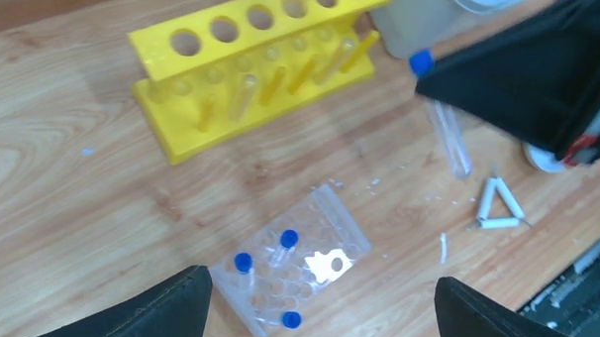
How far ahead, along the approach direction, is the yellow tube rack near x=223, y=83 from the gripper fingers? Measure in m.
=> 0.272m.
Is the yellow tube rack leftwards compared to the claw? Write 1 for yes and 0 for no.
=> 1
